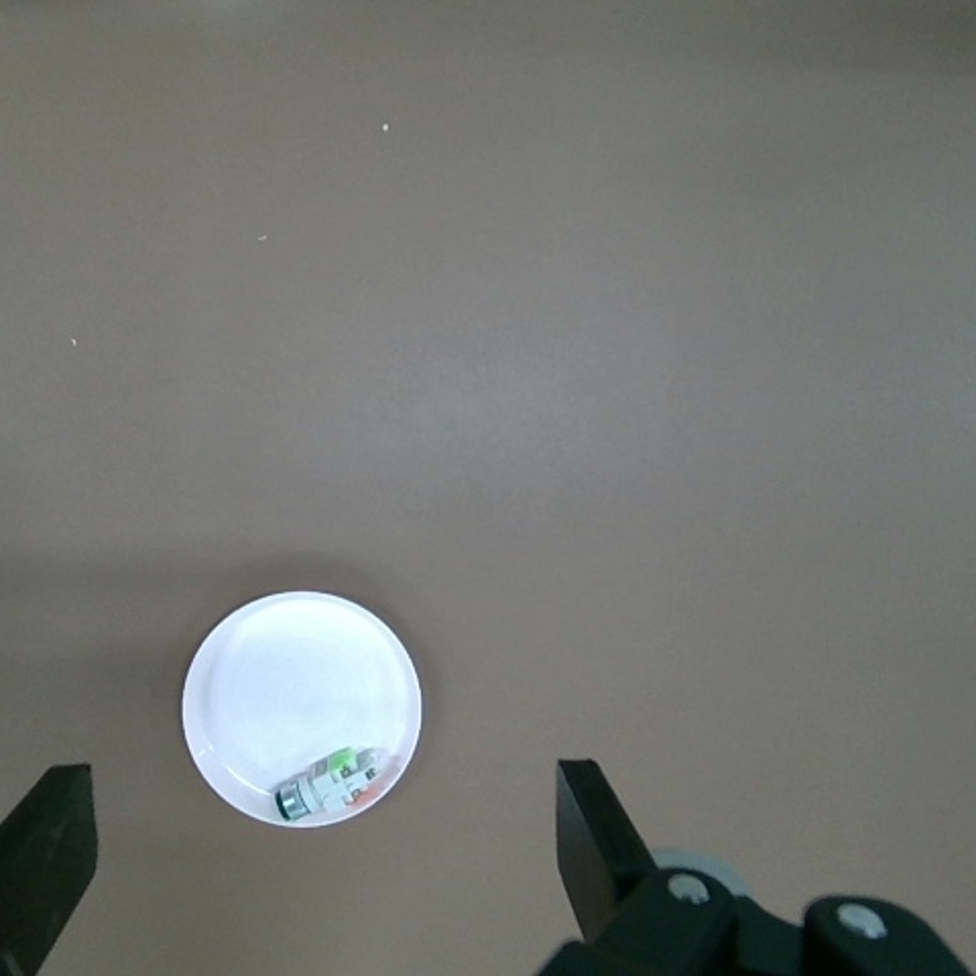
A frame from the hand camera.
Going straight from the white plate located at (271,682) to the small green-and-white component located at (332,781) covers 89 millimetres.
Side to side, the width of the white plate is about 186 millimetres.
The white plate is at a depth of 620 millimetres.
